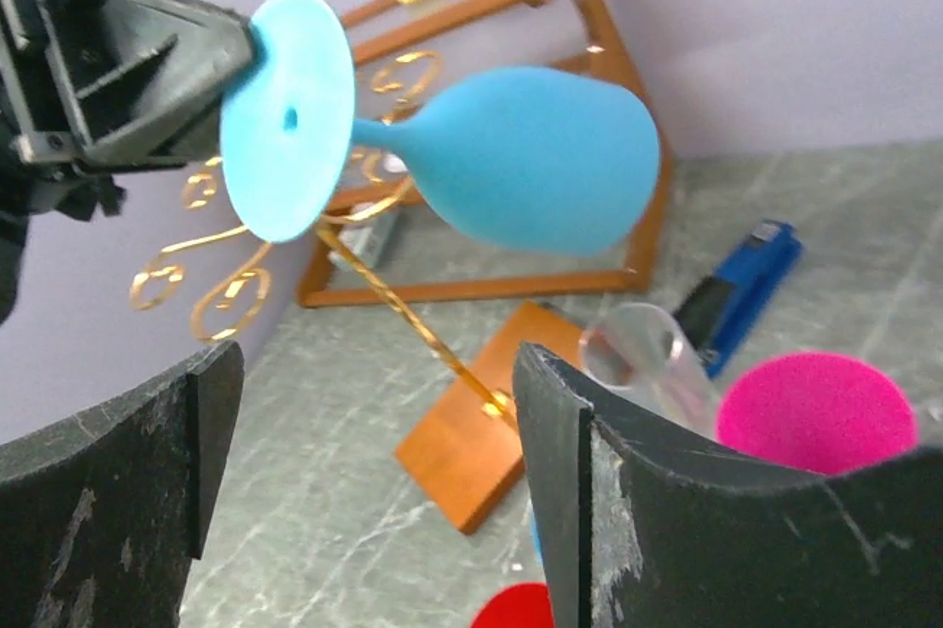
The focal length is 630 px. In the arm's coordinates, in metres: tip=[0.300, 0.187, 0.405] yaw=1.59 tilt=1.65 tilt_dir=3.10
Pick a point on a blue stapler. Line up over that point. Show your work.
Blue stapler: at (719, 311)
Where the gripper would land: below the picture
Offset right in the picture ≈ 0.080 m
Offset up in the picture ≈ 0.238 m
Picture right, in the arm's axes = (cos(yaw), sin(yaw)) = (cos(1.59), sin(1.59)) = (-0.019, 1.000)
Picture up, in the arm's axes = (-sin(yaw), cos(yaw)) = (-1.000, -0.019)
Move = offset right × picture right + offset up × picture up = 0.080 × (-0.019, 1.000) + 0.238 × (-1.000, -0.019) = (-0.240, 0.075) m
Target = tip + move = (0.300, 0.187) + (-0.240, 0.075) = (0.060, 0.262) m
Distance to move = √((-0.240)² + 0.075²) = 0.251 m
Lined up to begin with (within 0.02 m)? 0.251 ≥ 0.02, so no
